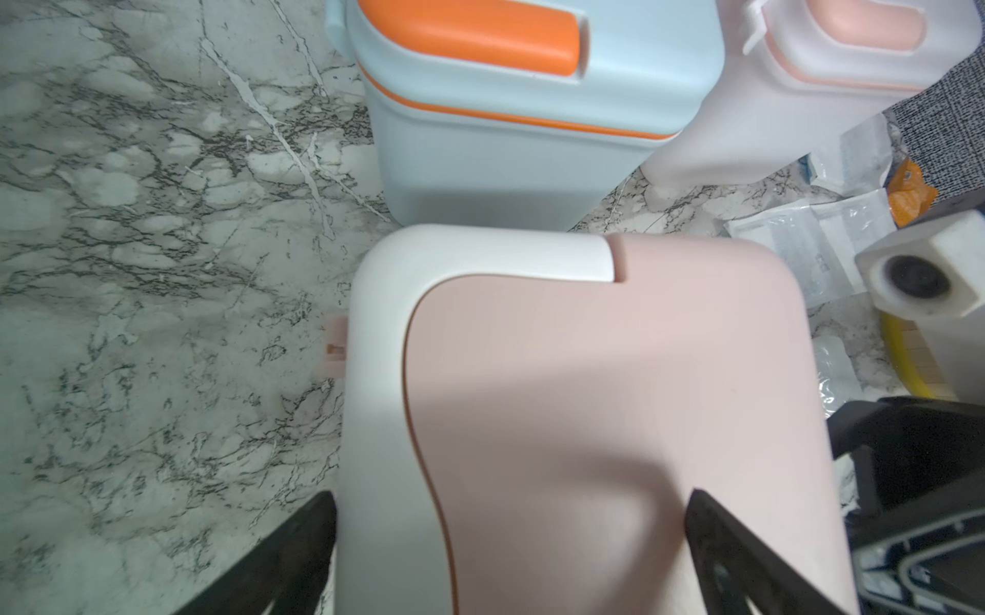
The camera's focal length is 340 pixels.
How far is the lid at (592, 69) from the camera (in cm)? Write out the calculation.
Real size: about 13.4 cm
Edge pixels: (362, 69), (721, 69)
Size in pixels = 721 - 362 = 359 px
Depth = focal length * real size / size in pixels = 340 * 13.4 / 359 = 12.7 cm
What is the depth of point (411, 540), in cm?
8.2
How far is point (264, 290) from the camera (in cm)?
21.0
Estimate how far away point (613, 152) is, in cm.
17.2
